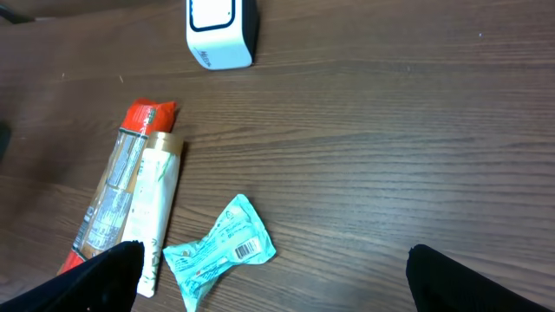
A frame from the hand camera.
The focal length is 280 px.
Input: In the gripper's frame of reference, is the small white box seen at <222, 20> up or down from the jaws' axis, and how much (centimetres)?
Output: 8.0 centimetres up.
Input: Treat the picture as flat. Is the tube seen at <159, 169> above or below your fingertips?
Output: Above.
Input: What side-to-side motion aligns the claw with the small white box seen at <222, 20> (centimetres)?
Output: 7.4 centimetres left.
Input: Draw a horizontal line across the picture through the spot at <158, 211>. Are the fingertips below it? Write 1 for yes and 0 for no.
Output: 1.
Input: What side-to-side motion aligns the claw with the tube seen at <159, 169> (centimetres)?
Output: 15.6 centimetres left.
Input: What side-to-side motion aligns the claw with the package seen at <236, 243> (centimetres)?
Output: 4.5 centimetres left.
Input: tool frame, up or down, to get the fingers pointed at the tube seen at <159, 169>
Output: Down.
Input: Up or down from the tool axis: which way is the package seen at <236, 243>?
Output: Down.
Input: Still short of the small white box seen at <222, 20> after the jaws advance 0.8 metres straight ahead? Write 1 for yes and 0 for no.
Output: 0
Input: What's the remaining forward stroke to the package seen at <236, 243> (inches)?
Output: About 6.9 inches.
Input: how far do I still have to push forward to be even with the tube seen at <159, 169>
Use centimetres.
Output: About 25.9 centimetres.
